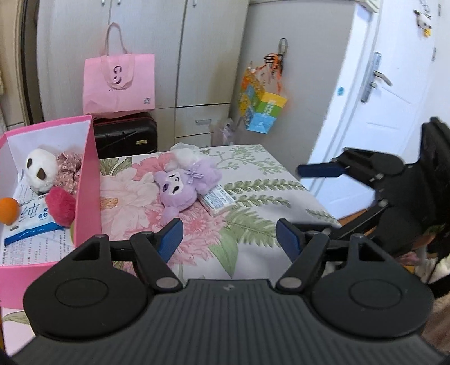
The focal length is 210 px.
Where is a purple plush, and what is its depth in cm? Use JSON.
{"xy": [180, 185], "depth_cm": 31.0}
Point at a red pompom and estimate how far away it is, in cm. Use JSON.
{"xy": [60, 202], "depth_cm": 21.5}
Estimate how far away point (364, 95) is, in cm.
65.1
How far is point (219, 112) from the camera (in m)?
1.222
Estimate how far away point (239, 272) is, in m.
0.253
